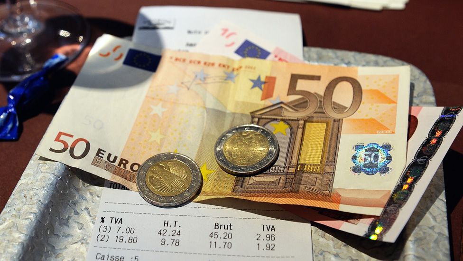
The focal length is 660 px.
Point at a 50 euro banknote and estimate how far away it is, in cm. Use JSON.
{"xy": [222, 98], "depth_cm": 28.4}
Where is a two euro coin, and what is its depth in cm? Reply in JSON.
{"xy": [246, 149], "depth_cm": 26.2}
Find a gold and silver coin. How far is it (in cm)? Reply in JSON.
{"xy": [168, 179], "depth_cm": 25.4}
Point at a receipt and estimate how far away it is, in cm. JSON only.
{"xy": [195, 230], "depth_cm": 24.4}
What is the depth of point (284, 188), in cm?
25.1
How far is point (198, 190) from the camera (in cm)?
25.2
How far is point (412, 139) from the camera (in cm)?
25.5
